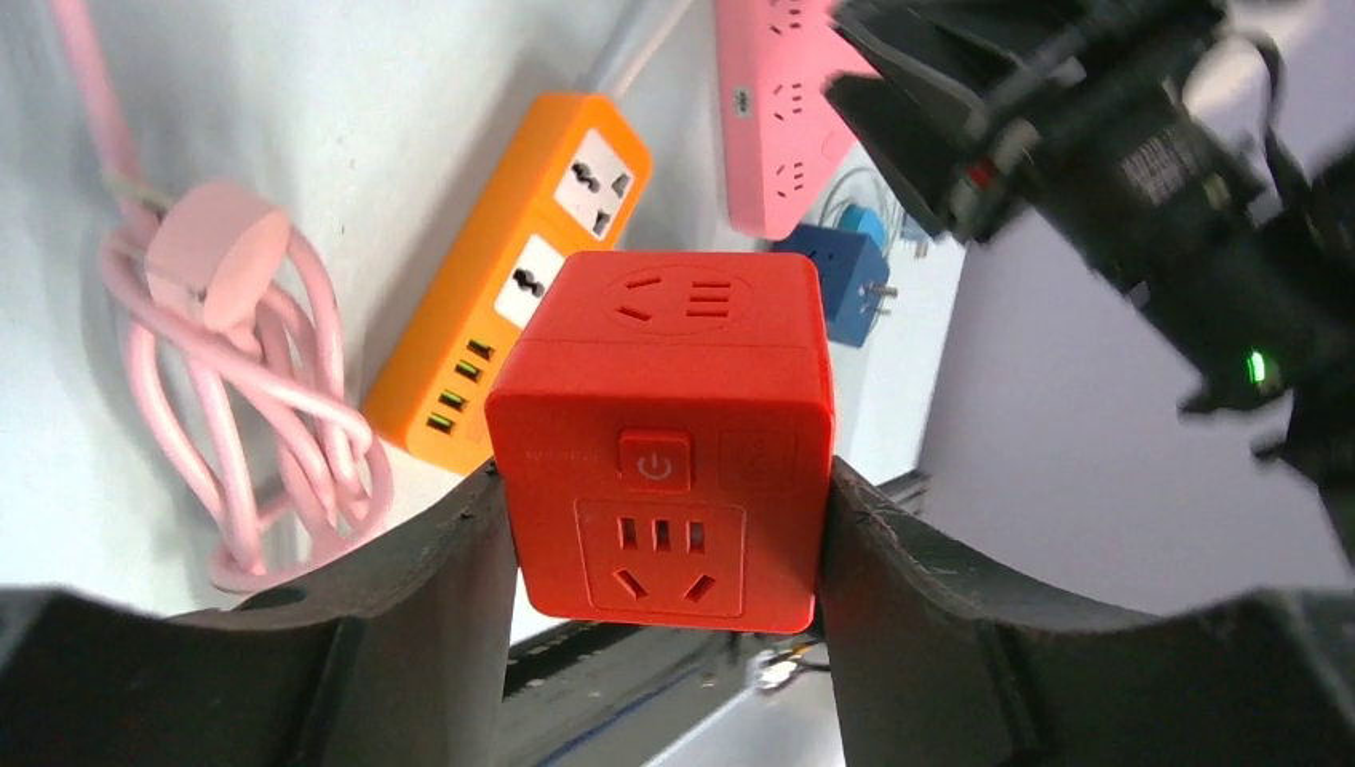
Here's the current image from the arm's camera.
Q: Identify whichever of the red cube adapter at pixel (660, 400) and the orange power strip at pixel (576, 166) lies farther from the camera.
A: The orange power strip
Q: What does the red cube adapter at pixel (660, 400) measure across? (in centimeters) Round it. Spell it out.
A: Six centimetres
Q: Depth estimate for the pink power strip at pixel (783, 51), please. (in centimeters) Round it. Spell it out.
A: Thirty-five centimetres
